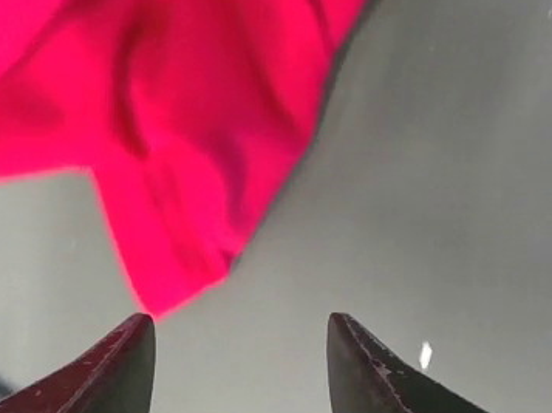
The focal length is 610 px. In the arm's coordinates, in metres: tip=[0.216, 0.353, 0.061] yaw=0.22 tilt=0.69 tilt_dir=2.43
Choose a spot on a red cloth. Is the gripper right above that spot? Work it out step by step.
Red cloth: at (136, 25)
Where the gripper would land: (309, 263)
Error right in the picture ~ -0.044 m
Error up in the picture ~ 0.069 m
Picture right, in the arm's axes = (cos(yaw), sin(yaw)) = (cos(0.22), sin(0.22)) = (0.976, 0.218)
Picture up, in the arm's axes = (-sin(yaw), cos(yaw)) = (-0.218, 0.976)
Move = error right * picture right + error up * picture up = -0.044 * (0.976, 0.218) + 0.069 * (-0.218, 0.976) = (-0.058, 0.058) m
Goal = tip + move = (0.216, 0.353) + (-0.058, 0.058) = (0.158, 0.411) m
Distance to move = sqrt((-0.058)**2 + 0.058**2) = 0.082 m
Lined up (within 0.02 m)? 0.082 >= 0.02, so no
